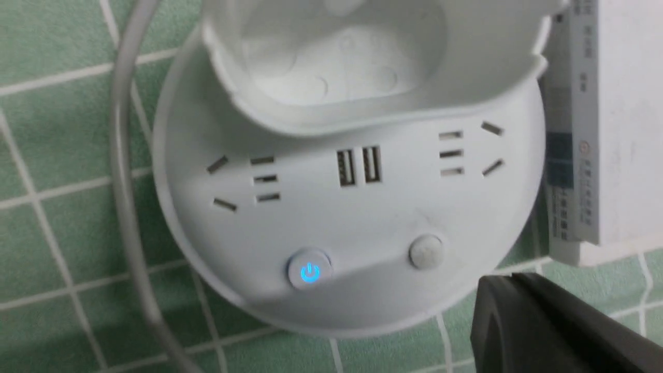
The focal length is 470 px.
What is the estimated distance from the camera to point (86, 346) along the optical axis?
19.3 cm

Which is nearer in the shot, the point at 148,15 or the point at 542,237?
the point at 148,15

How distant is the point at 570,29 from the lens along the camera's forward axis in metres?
0.15

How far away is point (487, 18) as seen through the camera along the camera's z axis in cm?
12.2

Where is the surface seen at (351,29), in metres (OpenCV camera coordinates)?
(0.006, -0.051, 0.146)

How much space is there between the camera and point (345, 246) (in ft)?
0.53

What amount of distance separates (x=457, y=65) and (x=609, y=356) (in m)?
0.09

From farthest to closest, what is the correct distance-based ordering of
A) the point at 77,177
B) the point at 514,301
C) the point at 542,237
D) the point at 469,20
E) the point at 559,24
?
the point at 542,237
the point at 77,177
the point at 559,24
the point at 469,20
the point at 514,301

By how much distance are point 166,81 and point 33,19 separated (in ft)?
0.19

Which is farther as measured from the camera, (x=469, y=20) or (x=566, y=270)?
(x=566, y=270)

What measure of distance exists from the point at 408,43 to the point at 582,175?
76 mm

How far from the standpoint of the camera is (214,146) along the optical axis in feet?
0.49

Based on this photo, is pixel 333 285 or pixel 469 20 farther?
pixel 333 285

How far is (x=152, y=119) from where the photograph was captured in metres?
0.17

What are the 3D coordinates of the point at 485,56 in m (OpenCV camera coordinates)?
(0.039, -0.035, 0.122)

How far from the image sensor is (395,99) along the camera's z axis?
0.14 meters

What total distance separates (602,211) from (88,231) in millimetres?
187

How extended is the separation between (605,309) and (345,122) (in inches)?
7.17

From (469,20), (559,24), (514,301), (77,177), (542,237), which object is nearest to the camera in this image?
(514,301)

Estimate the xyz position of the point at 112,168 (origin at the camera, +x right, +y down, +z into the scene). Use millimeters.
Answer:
(-81, -9, 172)

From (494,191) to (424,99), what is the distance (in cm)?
5.2

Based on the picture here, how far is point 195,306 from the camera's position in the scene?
19.4 centimetres

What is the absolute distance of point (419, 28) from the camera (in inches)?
5.83
